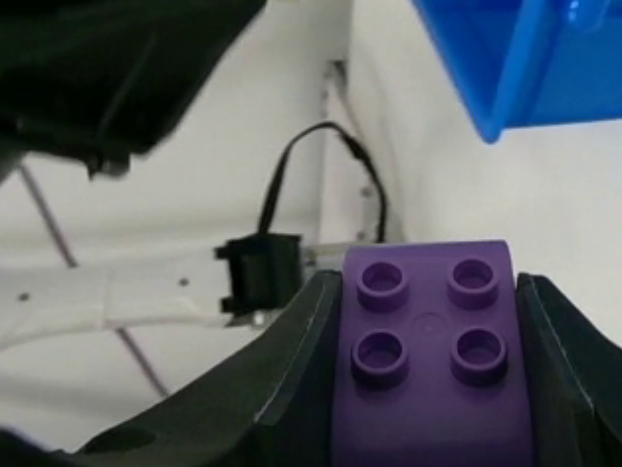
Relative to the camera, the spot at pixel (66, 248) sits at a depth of 112.2 cm.
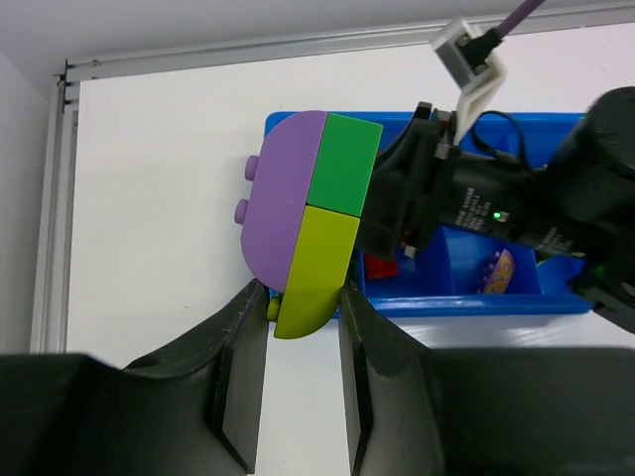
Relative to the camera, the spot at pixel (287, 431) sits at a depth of 36.7 cm.
